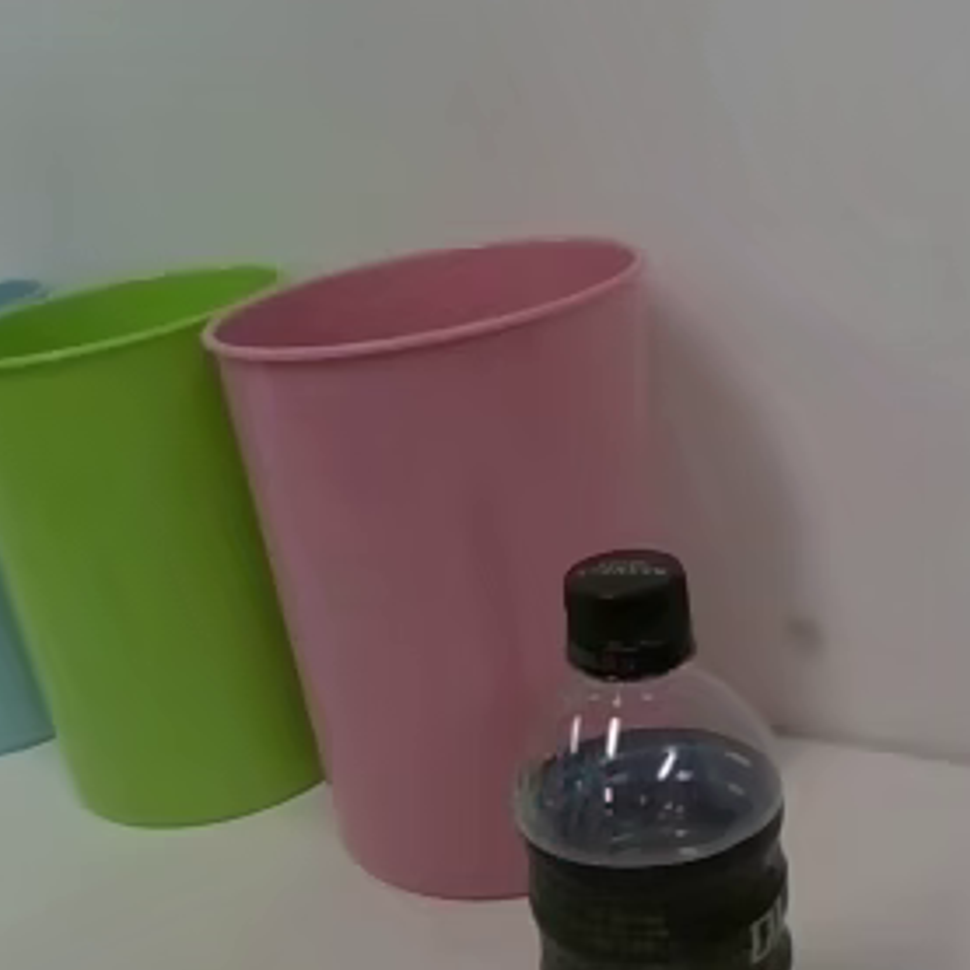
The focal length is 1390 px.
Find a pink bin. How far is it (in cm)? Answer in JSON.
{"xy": [453, 558], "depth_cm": 47.4}
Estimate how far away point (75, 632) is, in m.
0.598
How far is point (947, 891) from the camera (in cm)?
49.0
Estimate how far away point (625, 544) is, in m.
0.497
